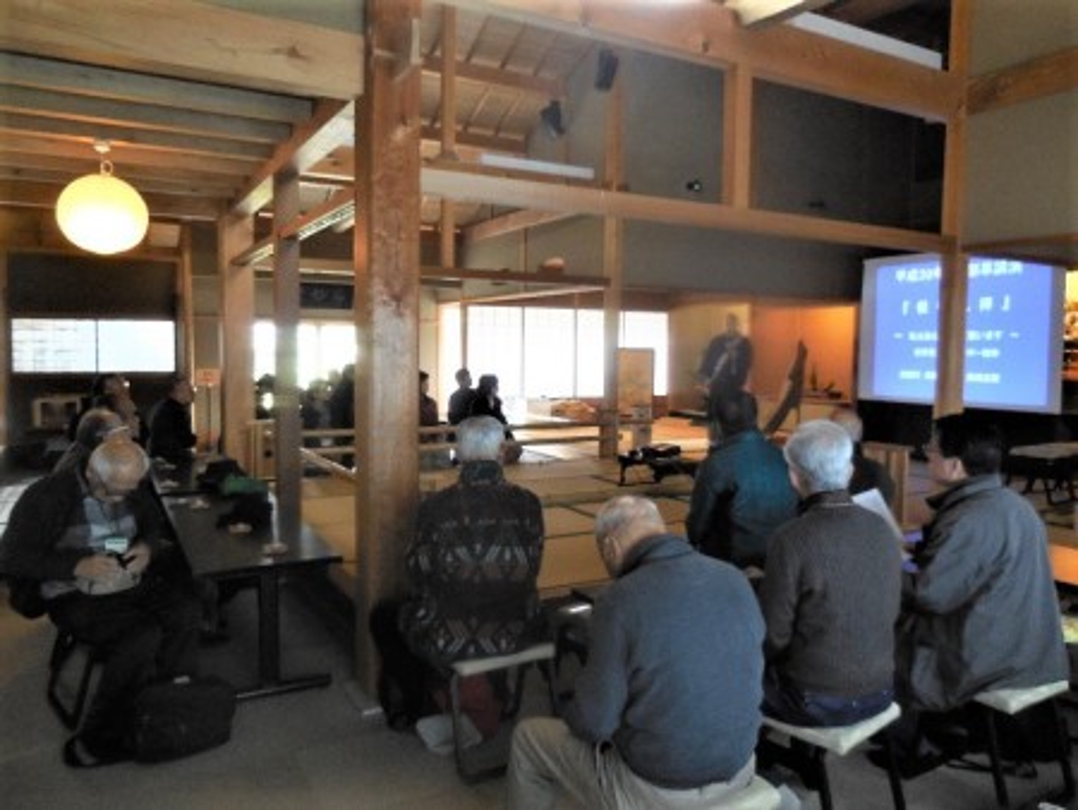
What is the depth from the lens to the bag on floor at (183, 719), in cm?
245.3
